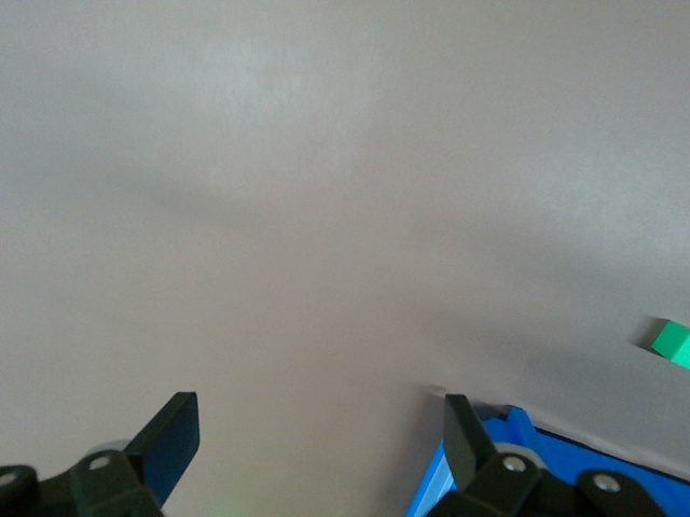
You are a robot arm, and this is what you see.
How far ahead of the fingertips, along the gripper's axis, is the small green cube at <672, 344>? 9.8 in.
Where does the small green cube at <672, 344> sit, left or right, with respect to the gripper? Right.
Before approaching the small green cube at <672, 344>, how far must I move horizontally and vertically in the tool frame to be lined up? Right: 13.2 in / down: 1.6 in.
